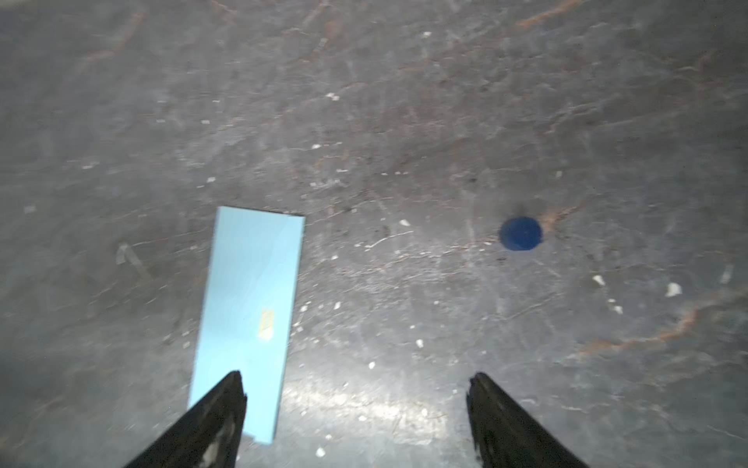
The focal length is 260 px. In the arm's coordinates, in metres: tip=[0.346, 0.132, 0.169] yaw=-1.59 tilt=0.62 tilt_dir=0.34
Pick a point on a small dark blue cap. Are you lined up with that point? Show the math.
Small dark blue cap: at (521, 234)
Spot straight below the gripper: (396, 309)
Offset right in the image ≈ 0.102 m
Offset up in the image ≈ 0.061 m
Image right, in the arm's axes = (cos(yaw), sin(yaw)) = (cos(-1.59), sin(-1.59)) = (-0.019, -1.000)
Image up, in the arm's axes = (-sin(yaw), cos(yaw)) = (1.000, -0.019)
Move = offset right × image right + offset up × image up = 0.102 × (-0.019, -1.000) + 0.061 × (1.000, -0.019) = (0.059, -0.103) m
Target = tip + move = (0.346, 0.132) + (0.059, -0.103) = (0.405, 0.029) m
Distance to move = √(0.059² + (-0.103)²) = 0.119 m
Lined up (within 0.02 m)? 0.119 ≥ 0.02, so no
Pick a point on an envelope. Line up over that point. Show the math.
Envelope: at (246, 303)
Spot straight below the gripper: (396, 309)
Offset right in the image ≈ -0.163 m
Offset up in the image ≈ 0.001 m
Image right, in the arm's axes = (cos(yaw), sin(yaw)) = (cos(-1.59), sin(-1.59)) = (-0.019, -1.000)
Image up, in the arm's axes = (-sin(yaw), cos(yaw)) = (1.000, -0.019)
Move = offset right × image right + offset up × image up = -0.163 × (-0.019, -1.000) + 0.001 × (1.000, -0.019) = (0.004, 0.163) m
Target = tip + move = (0.346, 0.132) + (0.004, 0.163) = (0.350, 0.295) m
Distance to move = √(0.004² + 0.163²) = 0.163 m
Lined up before moving (within 0.02 m)? 0.163 ≥ 0.02, so no
